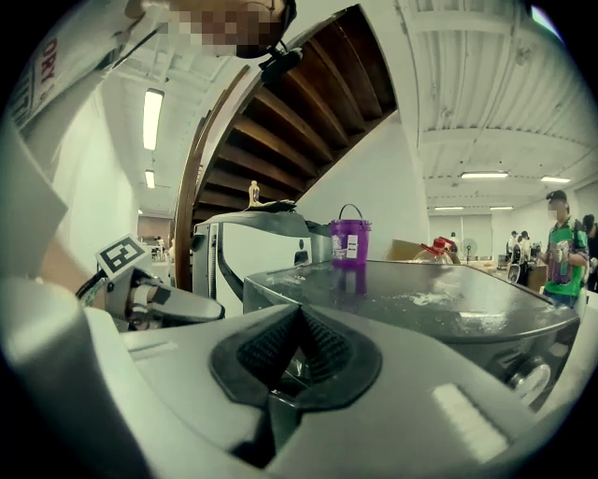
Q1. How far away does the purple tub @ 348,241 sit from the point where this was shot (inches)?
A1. 19.8 inches

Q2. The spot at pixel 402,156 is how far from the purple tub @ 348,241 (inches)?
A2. 60.4 inches

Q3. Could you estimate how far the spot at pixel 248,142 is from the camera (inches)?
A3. 42.3 inches

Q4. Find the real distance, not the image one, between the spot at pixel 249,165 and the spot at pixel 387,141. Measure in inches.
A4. 62.0 inches

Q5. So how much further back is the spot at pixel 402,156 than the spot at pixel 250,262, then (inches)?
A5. 27.8 inches

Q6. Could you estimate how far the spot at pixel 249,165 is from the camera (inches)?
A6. 47.9 inches

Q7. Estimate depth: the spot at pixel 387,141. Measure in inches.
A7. 52.1 inches

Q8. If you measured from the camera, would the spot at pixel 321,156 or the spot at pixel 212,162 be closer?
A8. the spot at pixel 212,162

